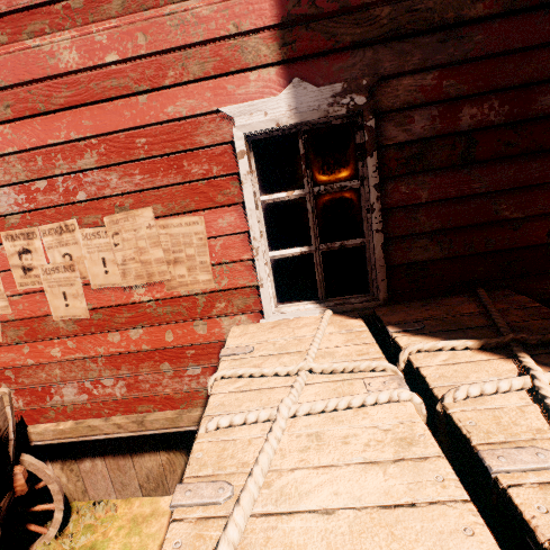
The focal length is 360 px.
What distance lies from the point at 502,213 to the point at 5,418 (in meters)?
3.94

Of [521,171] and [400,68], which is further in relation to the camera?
[521,171]

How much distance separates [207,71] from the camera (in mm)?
2422

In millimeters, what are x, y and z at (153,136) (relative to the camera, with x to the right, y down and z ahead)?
(-879, -989, 2535)

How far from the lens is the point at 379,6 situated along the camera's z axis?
2352mm

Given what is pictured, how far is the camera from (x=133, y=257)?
2.72 m

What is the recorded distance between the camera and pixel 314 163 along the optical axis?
12.1m

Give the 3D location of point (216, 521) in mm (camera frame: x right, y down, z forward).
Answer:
(-198, 817, 1168)

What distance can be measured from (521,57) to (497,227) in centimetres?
107

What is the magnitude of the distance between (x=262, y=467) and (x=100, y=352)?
7.21 ft

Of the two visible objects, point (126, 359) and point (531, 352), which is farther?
point (126, 359)

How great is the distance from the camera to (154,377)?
303 cm

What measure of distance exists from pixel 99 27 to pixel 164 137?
2.64 ft

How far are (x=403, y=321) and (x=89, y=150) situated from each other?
2.53 meters

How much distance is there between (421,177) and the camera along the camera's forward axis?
8.58 ft

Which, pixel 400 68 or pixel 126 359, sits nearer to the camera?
pixel 400 68

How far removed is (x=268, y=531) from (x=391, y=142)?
93.1 inches

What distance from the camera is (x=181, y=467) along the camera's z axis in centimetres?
340

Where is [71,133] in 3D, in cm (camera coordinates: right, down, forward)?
(-148, -103, 252)

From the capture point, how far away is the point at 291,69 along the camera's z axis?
2.43 metres

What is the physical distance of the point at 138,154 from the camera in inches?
101
